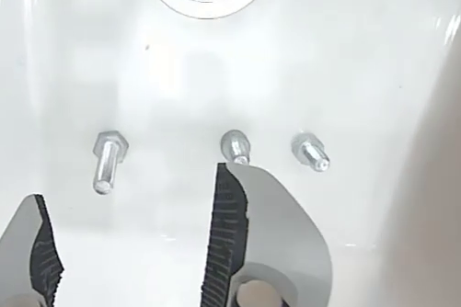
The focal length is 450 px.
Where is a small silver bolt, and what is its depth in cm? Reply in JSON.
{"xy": [110, 148], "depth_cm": 19.7}
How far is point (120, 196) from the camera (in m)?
0.214
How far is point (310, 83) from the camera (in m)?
0.184
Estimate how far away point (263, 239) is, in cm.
10.0
